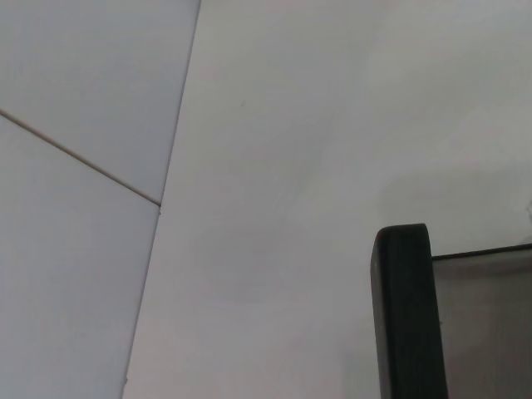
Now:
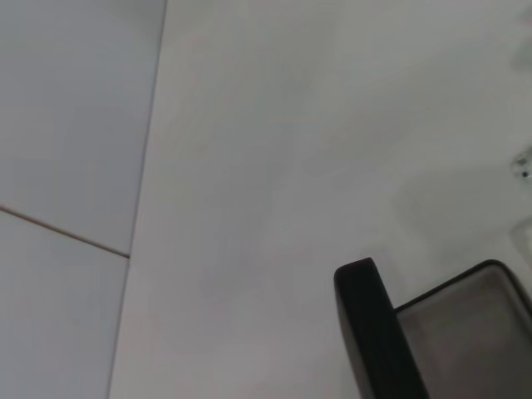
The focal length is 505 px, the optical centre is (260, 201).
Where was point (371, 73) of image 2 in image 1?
[434, 44]
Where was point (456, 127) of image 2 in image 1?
[523, 103]
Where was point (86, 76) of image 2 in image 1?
[131, 19]
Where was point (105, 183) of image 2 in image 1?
[141, 129]
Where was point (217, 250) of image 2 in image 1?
[255, 205]
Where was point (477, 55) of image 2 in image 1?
out of view
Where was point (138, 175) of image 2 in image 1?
[172, 126]
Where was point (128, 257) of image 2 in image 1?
[159, 205]
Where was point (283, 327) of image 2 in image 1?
[324, 283]
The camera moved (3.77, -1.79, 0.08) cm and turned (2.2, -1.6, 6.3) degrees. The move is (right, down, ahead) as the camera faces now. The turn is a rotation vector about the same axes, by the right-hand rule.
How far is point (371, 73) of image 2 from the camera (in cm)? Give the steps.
Match in image 1: (434, 44)
Lens distortion: small
Without the rotation = (434, 44) rotated by (-2.2, 1.6, -6.3) degrees = (430, 45)
Parallax in x = 430 - 371 = 59 px
Pixels from centre = 430 - 260 = 170 px
Depth = (focal length * move right - pixels from centre * move ahead) / parallax = (505 * 3.77 - 170 * 0.08) / 59 = (1903.85 - 13.6) / 59 = 1890.25 / 59 = 32.0 cm
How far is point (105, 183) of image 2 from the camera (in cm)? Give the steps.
Match in image 1: (141, 129)
Lens distortion: small
Without the rotation = (141, 129) rotated by (-2.2, 1.6, -6.3) degrees = (150, 162)
Parallax in x = 150 - 105 = 45 px
Pixels from centre = 150 - 260 = -110 px
Depth = (focal length * move right - pixels from centre * move ahead) / parallax = (505 * 3.77 - (-110) * 0.08) / 45 = (1903.85 - (-8.8)) / 45 = 1912.65 / 45 = 42.5 cm
